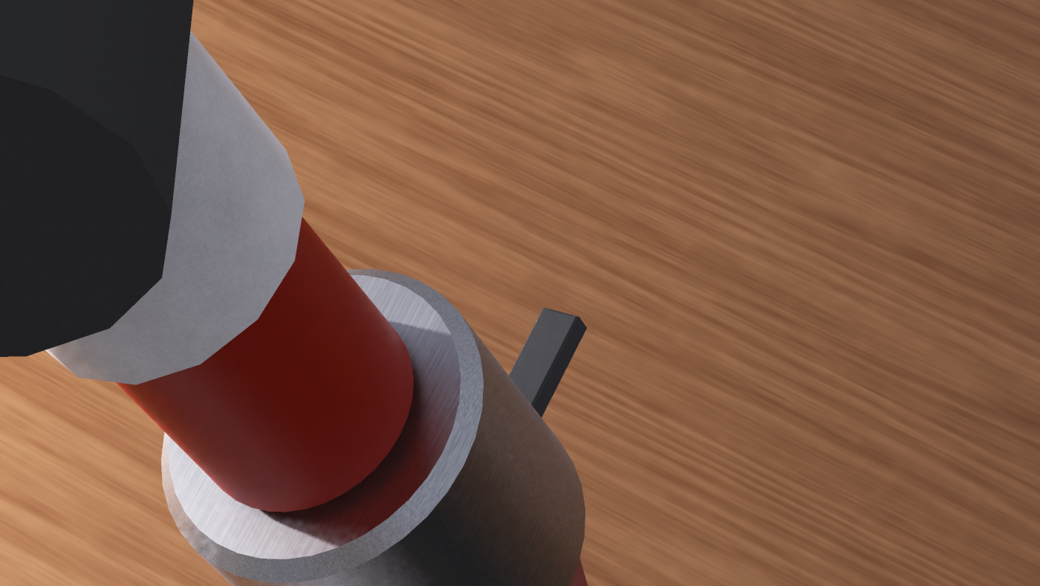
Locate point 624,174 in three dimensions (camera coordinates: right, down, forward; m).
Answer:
(0.035, -0.040, 1.032)

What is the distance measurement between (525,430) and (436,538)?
36mm

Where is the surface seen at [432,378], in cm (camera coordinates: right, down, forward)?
(-1.7, 1.7, 59.8)

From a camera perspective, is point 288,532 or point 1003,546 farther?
point 1003,546

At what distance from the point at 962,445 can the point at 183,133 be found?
49.8 centimetres

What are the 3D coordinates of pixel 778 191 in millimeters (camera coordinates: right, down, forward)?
(87, -34, 1025)

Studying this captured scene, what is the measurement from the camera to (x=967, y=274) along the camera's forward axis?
3.281 ft

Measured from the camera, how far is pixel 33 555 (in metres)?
0.944

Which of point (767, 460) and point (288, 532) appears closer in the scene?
point (288, 532)

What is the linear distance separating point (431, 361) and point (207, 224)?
0.092m

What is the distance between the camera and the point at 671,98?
3.451 ft

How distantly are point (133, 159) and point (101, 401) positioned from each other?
0.525 metres

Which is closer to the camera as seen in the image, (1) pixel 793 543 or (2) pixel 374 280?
(2) pixel 374 280

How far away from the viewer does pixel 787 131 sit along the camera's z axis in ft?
3.415

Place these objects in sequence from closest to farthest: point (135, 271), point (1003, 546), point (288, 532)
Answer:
point (135, 271), point (288, 532), point (1003, 546)

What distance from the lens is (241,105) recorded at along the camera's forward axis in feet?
1.752

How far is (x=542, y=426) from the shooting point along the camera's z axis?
0.632 metres

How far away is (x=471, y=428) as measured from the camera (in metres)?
0.591

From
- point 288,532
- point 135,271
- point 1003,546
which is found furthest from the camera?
point 1003,546

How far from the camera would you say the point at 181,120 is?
0.506m

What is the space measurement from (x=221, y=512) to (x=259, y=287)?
3.17 inches

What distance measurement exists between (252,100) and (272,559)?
48.4 cm

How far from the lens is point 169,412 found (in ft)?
1.841
